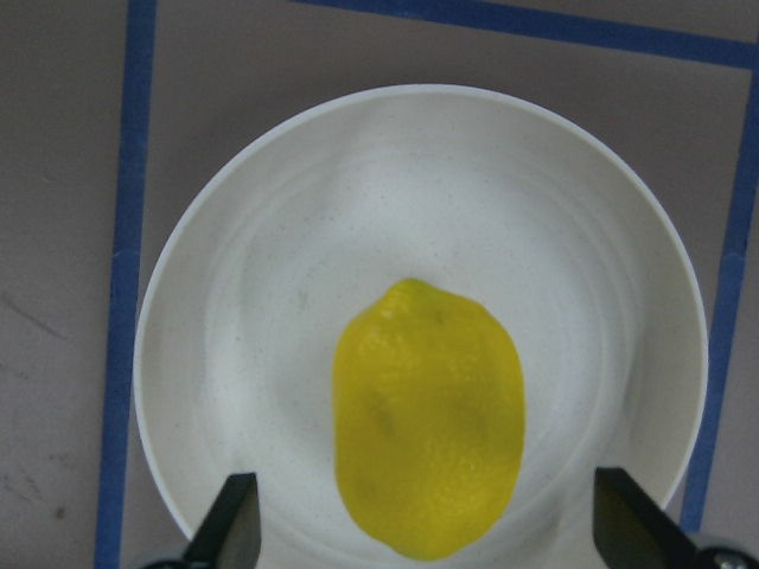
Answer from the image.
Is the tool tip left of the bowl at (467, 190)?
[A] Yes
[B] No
[A] Yes
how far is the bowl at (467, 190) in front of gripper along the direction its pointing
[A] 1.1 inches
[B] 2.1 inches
[B] 2.1 inches
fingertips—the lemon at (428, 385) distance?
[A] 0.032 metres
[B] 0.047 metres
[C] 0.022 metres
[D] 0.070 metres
[A] 0.032 metres
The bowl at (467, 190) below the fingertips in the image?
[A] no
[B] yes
[A] no
